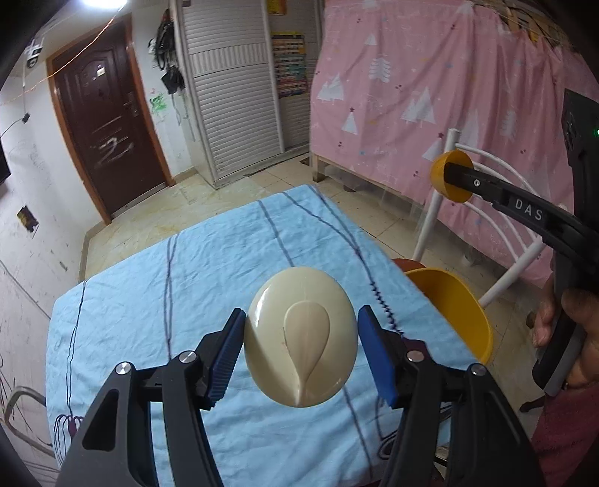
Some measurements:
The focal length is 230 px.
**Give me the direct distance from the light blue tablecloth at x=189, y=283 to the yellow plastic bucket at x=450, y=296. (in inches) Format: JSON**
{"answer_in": 18.7}

